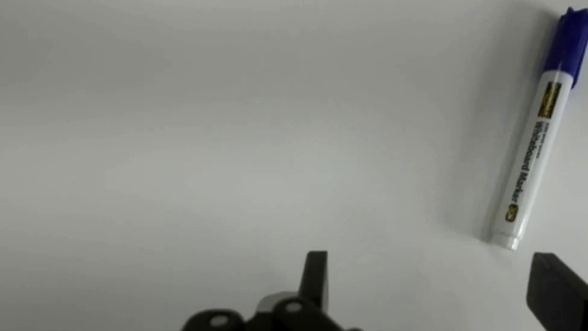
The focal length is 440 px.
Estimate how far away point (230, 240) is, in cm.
20.7
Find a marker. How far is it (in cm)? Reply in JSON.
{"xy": [574, 25], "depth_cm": 22.7}
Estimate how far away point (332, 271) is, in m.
0.216
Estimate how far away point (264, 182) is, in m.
0.210
